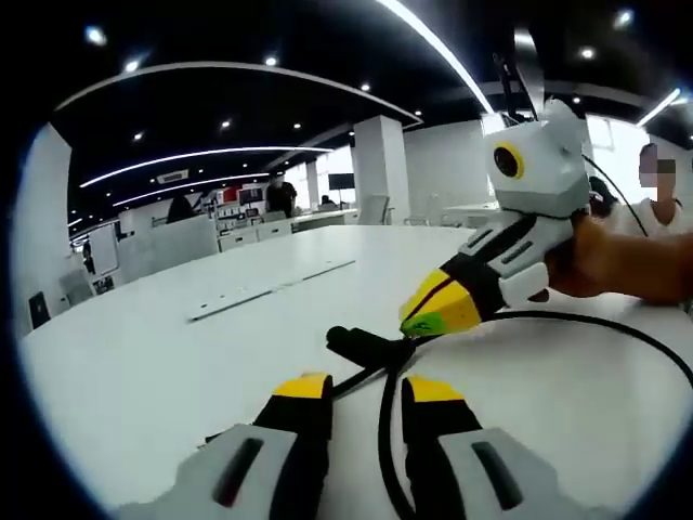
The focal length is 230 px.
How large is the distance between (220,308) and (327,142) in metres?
5.788

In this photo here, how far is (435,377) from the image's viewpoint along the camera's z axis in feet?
0.419

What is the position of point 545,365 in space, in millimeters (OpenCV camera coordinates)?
(126, 69, 109)

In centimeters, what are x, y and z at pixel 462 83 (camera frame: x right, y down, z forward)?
(159.9, -289.0, 249.8)

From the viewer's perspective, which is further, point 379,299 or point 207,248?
point 207,248

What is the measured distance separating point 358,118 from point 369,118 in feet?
0.869

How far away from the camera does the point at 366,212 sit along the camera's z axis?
2.277m

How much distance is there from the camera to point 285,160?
5.487 meters

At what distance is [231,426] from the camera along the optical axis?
9.3cm

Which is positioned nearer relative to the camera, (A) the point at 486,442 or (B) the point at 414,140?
(A) the point at 486,442

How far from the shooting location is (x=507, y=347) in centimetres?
13.9

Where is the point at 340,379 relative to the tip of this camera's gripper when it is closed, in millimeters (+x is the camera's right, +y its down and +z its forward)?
(-12, 24, 12)

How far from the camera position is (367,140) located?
13.536 feet

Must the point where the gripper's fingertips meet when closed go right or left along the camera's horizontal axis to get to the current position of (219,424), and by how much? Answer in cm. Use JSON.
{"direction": "left", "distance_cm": 8.4}

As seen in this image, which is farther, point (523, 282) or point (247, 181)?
point (247, 181)

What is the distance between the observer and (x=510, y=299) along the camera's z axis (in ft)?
0.362

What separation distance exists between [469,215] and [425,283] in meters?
2.242

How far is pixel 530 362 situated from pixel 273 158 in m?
6.702

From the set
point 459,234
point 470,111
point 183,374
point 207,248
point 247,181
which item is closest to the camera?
point 183,374

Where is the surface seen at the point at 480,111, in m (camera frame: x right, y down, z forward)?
(2.373, -3.115, 3.356)

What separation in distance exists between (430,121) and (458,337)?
214.67 inches

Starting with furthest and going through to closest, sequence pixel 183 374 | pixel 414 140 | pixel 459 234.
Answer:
1. pixel 414 140
2. pixel 459 234
3. pixel 183 374

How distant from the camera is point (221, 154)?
14.424 feet

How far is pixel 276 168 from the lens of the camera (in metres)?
5.746

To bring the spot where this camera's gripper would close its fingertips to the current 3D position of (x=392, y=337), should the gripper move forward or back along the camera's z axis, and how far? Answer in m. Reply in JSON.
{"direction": "forward", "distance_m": 0.053}

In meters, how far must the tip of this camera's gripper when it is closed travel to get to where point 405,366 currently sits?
0.041

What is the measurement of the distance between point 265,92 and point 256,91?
0.165m
